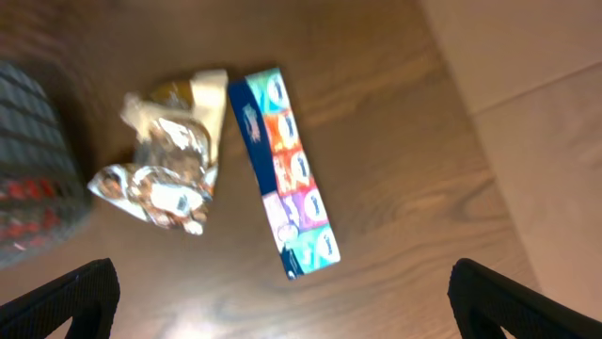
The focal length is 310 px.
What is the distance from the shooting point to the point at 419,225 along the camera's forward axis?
464 millimetres

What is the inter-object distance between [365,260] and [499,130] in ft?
1.003

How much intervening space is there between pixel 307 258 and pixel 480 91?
389mm

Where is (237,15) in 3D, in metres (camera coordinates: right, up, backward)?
(-0.092, 0.231, -0.460)

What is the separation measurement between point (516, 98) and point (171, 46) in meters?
0.556

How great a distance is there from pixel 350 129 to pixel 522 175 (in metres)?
0.296

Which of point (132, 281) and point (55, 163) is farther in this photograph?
point (132, 281)

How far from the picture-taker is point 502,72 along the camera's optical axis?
50.5 centimetres

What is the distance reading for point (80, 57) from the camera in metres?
0.428

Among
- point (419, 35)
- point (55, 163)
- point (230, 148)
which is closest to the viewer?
point (55, 163)

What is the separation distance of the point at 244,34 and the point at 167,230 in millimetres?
306

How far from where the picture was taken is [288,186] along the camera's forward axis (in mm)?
391

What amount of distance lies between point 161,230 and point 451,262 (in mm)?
432

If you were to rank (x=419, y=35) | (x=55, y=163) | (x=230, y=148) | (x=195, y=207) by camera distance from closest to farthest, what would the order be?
1. (x=55, y=163)
2. (x=195, y=207)
3. (x=230, y=148)
4. (x=419, y=35)

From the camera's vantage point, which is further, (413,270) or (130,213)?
(413,270)

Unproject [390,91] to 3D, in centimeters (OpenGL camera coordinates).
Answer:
(14.5, 12.0, -47.8)

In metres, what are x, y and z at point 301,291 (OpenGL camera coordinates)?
(0.005, -0.176, -0.435)

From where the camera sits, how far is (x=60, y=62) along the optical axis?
424mm

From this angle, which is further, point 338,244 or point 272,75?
point 338,244

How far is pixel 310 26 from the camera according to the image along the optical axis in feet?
1.547

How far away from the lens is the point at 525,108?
50.4 centimetres

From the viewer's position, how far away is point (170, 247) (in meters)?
0.420

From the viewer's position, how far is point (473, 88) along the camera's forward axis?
49.6cm
